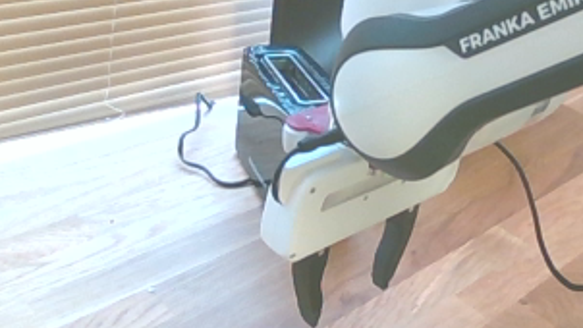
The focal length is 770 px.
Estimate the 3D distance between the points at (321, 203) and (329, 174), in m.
0.027
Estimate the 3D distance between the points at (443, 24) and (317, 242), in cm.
24.9
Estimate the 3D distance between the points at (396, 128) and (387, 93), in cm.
2.0
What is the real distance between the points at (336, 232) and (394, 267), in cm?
12.2
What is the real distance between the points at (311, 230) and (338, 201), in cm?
3.0
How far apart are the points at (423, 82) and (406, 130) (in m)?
0.030
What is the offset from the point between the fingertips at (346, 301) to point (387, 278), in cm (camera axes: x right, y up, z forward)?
3.6, 1.7, 1.7
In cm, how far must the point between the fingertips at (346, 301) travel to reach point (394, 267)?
5.4
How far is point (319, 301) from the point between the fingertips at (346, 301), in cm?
5.7
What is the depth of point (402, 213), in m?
0.683
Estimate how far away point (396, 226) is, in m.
0.692
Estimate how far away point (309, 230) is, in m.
0.584
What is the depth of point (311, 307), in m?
0.647
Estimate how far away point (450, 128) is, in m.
0.426
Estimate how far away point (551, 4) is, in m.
0.382
